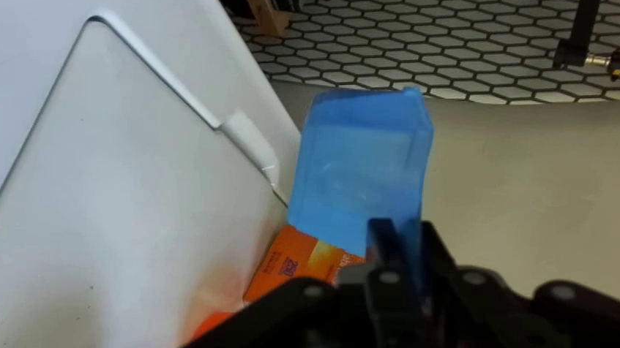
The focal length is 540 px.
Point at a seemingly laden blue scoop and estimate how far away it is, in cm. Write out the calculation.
Position in the image: (365, 145)
Edge pixels: (351, 252), (369, 91)
Span in the image = sqrt((369 - 351)^2 + (252 - 91)^2) = 162 px
True span: about 5.4 cm
Depth = focal length * true span / span in the image = 540 * 5.4 / 162 = 18.0 cm
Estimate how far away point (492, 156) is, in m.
0.886
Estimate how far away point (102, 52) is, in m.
0.337
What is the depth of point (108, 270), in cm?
38.8
